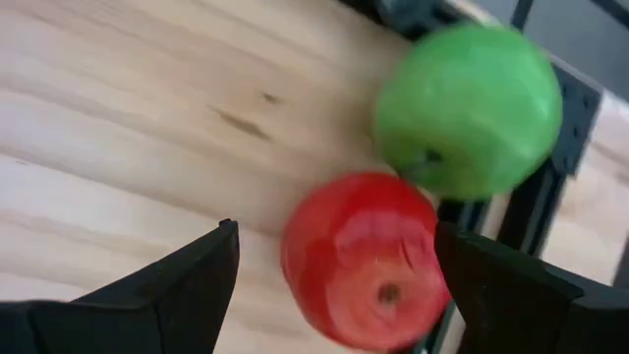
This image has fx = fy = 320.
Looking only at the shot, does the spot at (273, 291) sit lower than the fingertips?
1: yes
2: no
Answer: 1
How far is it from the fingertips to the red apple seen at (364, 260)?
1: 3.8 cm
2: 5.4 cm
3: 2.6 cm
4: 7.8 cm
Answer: 3
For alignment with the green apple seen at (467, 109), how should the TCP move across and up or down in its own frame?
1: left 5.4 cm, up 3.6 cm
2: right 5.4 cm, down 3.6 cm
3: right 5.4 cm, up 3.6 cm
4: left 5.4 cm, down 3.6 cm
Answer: 3
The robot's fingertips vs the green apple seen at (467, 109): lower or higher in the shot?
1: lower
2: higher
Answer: 1
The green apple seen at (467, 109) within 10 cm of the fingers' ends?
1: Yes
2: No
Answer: 1
